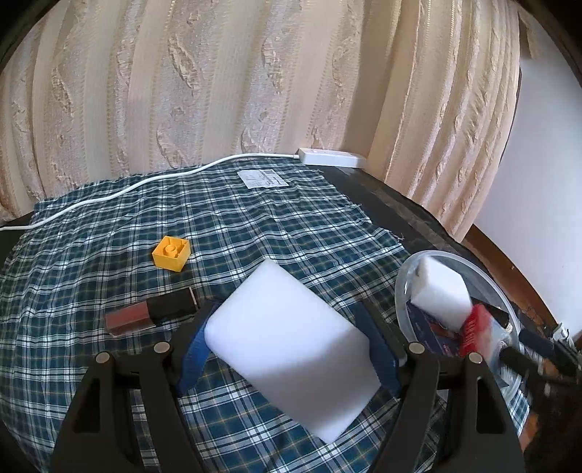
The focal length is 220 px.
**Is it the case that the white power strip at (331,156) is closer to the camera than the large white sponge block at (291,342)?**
no

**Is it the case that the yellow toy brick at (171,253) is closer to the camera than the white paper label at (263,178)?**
yes

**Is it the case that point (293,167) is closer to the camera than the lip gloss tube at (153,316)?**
no

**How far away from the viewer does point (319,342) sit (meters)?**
approximately 0.092 meters

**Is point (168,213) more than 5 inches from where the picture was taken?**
yes

